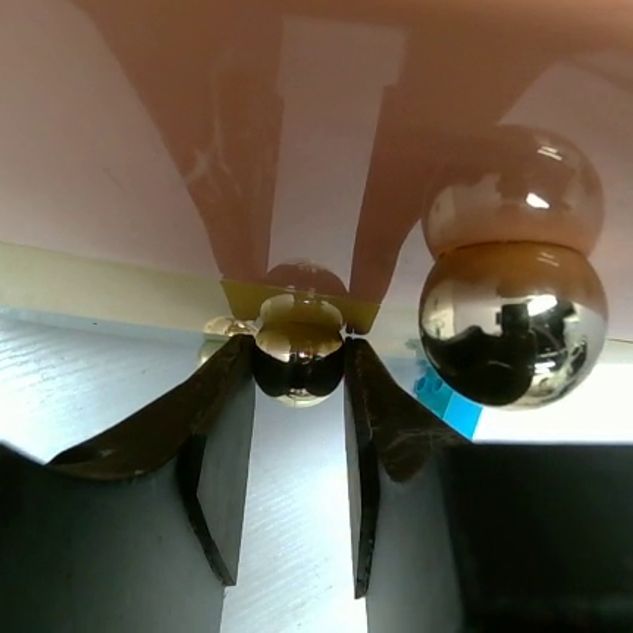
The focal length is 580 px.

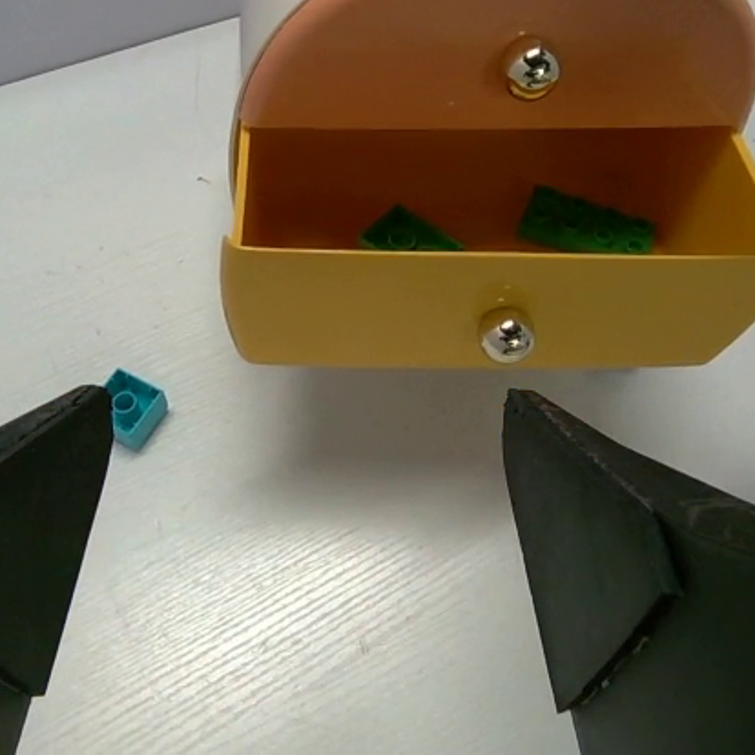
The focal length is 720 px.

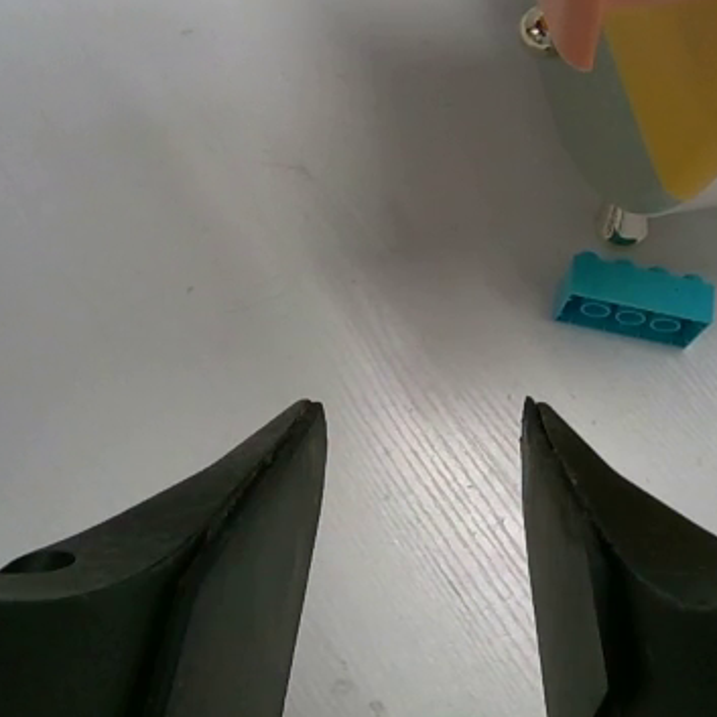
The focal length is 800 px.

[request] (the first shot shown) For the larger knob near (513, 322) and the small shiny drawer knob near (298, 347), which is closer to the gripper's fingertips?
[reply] The small shiny drawer knob
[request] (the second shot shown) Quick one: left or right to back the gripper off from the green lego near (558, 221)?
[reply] Left
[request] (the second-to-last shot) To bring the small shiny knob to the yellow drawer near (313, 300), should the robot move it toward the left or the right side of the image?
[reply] Left
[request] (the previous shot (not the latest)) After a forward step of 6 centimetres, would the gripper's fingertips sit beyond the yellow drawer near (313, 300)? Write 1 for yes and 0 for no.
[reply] 0
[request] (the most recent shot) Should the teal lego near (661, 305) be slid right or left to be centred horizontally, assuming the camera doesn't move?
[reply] Left
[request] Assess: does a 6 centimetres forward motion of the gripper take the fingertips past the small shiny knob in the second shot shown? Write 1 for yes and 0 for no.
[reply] 0
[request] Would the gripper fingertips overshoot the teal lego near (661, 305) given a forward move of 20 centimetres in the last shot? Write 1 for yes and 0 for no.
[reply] 1
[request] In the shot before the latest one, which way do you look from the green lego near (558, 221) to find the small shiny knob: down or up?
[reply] Down
